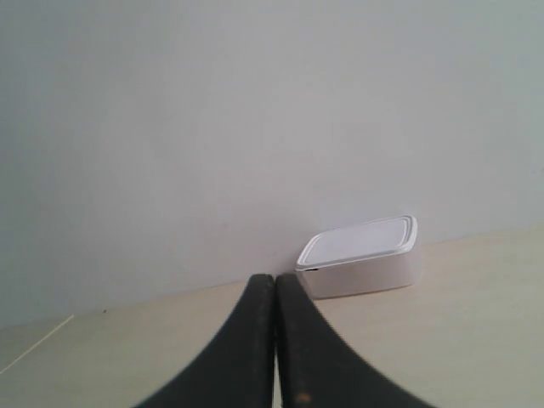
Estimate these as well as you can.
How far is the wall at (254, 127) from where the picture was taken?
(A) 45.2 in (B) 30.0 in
B

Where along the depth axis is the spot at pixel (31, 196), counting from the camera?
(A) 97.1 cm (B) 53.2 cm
A

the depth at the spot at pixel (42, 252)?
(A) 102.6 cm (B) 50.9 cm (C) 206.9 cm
A

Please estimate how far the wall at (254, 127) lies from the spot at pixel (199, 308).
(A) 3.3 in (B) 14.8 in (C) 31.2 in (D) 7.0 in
B

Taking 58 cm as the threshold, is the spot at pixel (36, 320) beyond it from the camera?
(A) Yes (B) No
A

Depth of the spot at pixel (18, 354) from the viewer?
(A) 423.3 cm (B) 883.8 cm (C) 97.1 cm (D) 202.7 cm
C

